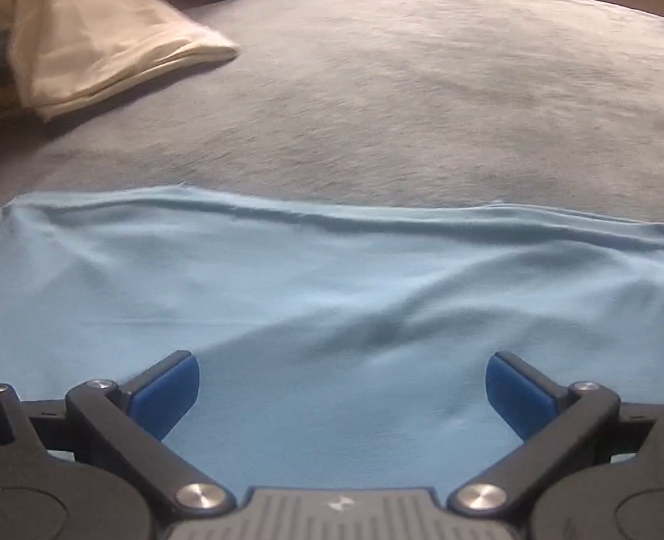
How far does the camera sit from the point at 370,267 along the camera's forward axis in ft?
0.780

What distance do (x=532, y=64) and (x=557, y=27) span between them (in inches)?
7.88

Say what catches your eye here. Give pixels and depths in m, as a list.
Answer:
- grey bed cover (460, 97): 0.396 m
- light blue garment (332, 295): 0.225 m

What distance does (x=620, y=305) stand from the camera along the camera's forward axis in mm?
199

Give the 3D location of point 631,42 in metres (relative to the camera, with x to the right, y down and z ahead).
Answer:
(0.437, -0.330, 0.536)

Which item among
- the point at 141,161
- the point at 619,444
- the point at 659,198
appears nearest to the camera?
the point at 619,444

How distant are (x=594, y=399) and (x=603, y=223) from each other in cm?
20.9

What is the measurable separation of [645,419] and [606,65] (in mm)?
538

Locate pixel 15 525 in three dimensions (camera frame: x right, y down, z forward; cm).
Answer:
(-4.2, 3.4, 4.6)

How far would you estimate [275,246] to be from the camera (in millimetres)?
262

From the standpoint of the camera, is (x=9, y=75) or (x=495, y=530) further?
(x=9, y=75)

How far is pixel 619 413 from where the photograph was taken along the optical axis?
3.10 inches

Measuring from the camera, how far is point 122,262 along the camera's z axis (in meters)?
0.261

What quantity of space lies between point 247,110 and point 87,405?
371 mm

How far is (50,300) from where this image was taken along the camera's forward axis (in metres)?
0.238

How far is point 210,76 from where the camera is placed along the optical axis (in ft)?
1.620

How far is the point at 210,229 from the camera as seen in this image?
28.1 cm

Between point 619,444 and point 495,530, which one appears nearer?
point 495,530
